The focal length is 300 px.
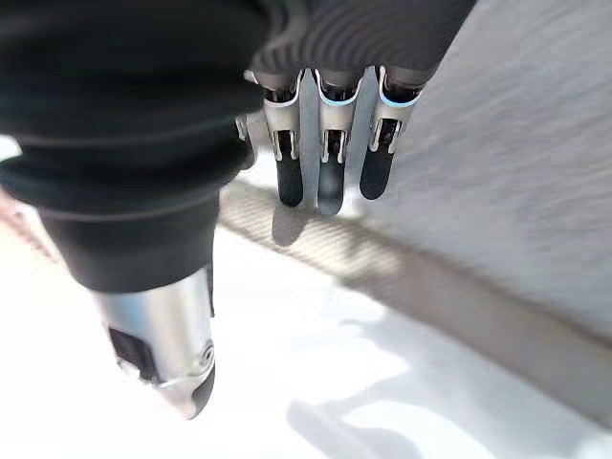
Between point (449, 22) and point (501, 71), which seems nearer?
point (449, 22)

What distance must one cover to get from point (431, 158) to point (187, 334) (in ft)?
0.44

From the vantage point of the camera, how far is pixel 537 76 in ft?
0.39

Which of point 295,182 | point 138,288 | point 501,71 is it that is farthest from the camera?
point 295,182

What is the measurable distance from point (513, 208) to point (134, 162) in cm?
15.6

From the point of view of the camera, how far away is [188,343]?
0.07m

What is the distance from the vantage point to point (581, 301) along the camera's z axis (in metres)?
0.14

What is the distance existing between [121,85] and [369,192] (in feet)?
0.45

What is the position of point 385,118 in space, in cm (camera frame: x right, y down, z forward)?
(3.9, -5.2, 12.5)

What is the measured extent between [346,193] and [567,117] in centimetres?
9.8

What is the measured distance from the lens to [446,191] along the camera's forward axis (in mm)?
150

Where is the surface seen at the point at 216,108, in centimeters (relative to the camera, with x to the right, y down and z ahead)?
(-1.2, -2.2, 5.0)

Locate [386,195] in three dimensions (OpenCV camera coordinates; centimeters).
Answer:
(5.2, -2.7, 16.6)

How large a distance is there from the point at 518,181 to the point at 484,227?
2.4 centimetres

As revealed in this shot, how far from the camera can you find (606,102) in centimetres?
11.1

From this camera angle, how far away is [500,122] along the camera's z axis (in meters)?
0.13

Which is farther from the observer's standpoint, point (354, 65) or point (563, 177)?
point (563, 177)

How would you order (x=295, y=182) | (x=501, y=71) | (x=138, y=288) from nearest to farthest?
(x=138, y=288) → (x=501, y=71) → (x=295, y=182)

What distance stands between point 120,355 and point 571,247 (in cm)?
17.6

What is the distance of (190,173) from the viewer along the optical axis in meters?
0.05

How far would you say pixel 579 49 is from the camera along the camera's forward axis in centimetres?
10.8

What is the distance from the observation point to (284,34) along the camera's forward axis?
59 mm

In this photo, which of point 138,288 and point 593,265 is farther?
point 593,265
